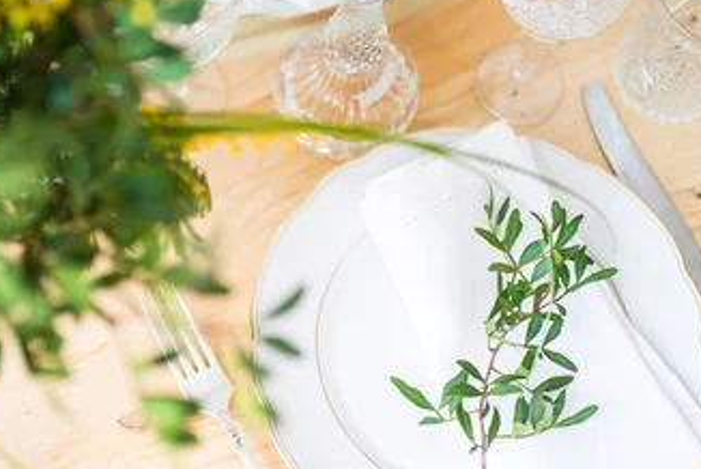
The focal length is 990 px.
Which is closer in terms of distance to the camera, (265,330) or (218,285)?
(218,285)

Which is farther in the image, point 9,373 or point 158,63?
point 9,373

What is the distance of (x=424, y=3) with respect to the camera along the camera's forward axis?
88 centimetres

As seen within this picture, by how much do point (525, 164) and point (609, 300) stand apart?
0.40ft

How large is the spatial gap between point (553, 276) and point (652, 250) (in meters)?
0.16

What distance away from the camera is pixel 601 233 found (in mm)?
812

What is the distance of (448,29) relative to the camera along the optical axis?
882mm

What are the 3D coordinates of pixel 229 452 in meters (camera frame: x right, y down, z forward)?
(-0.09, 0.17, 0.76)

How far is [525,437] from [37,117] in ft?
1.58

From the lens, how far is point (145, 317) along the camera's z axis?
769 millimetres

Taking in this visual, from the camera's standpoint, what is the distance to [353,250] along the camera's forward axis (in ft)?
2.63

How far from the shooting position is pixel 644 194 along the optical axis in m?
0.86

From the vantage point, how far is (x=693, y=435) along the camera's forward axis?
0.76 meters

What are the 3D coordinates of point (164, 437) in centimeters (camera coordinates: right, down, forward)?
(-6, 7, 32)

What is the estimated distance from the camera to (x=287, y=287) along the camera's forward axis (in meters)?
0.78

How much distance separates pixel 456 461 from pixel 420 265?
152 mm

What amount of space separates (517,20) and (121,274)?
54 cm

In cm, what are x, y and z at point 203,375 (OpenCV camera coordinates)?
(-11, 11, 75)

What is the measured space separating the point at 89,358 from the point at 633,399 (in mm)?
419

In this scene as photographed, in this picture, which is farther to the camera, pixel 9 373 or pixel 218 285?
pixel 9 373

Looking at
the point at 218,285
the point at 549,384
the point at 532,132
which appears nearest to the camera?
the point at 218,285

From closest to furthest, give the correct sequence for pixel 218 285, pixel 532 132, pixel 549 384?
pixel 218 285
pixel 549 384
pixel 532 132

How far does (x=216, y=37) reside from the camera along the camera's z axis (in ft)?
2.26
